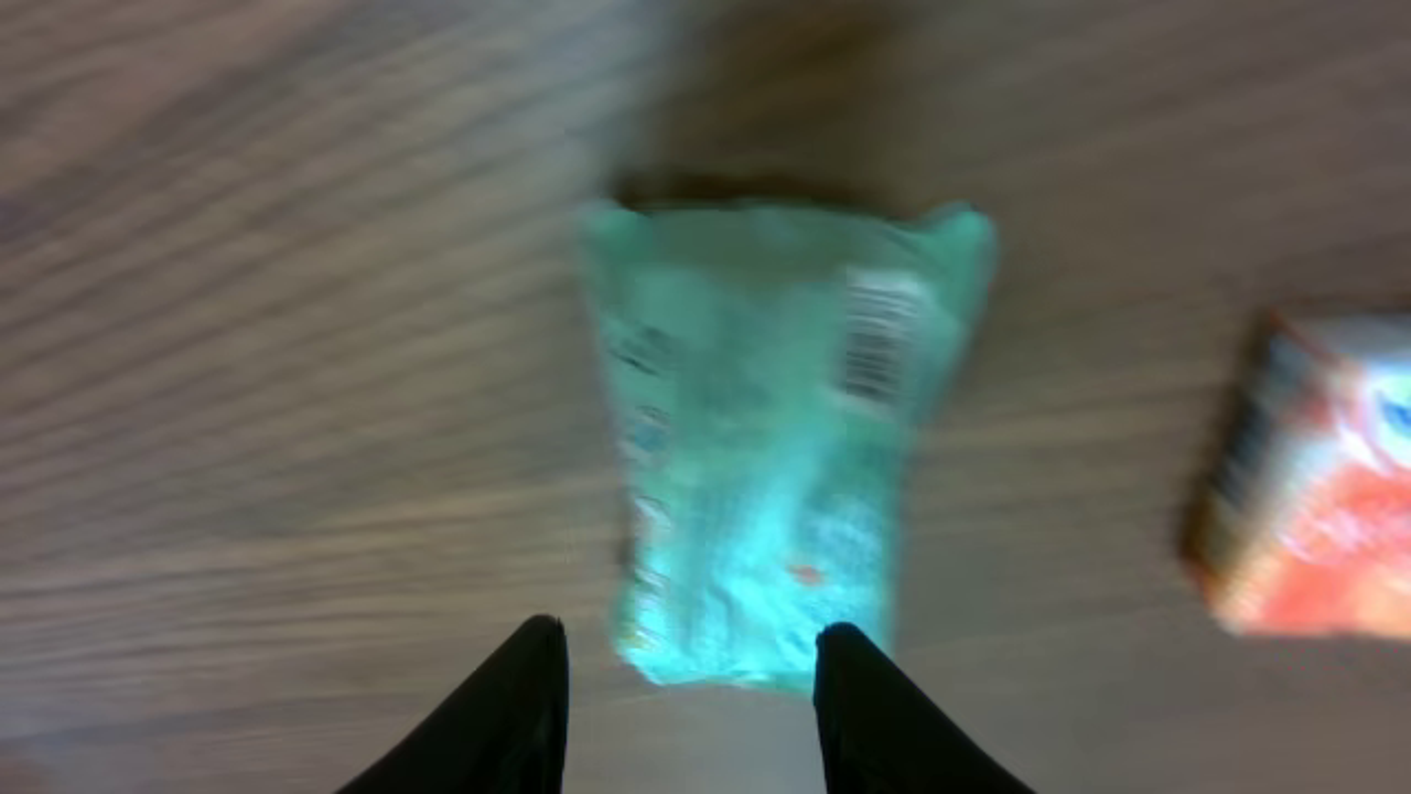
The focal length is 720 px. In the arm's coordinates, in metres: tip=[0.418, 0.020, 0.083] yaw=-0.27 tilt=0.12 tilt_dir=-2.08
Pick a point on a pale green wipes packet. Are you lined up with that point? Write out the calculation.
Pale green wipes packet: pixel (785, 309)
Going straight down, the gripper lands at: (709, 413)
Offset right in the image ≈ 0.014 m
Offset up in the image ≈ 0.020 m
Image right, in the arm's axes = (cos(yaw), sin(yaw)) = (cos(-0.27), sin(-0.27)) = (0.964, -0.267)
Image up, in the arm's axes = (-sin(yaw), cos(yaw)) = (0.267, 0.964)
Move = offset right × image right + offset up × image up = 0.014 × (0.964, -0.267) + 0.020 × (0.267, 0.964) = (0.019, 0.016) m
New position = tip + move = (0.418, 0.020) + (0.019, 0.016) = (0.437, 0.036) m
Distance to move = √(0.019² + 0.016²) = 0.025 m
Lined up (within 0.02 m)? 0.025 ≥ 0.02, so no
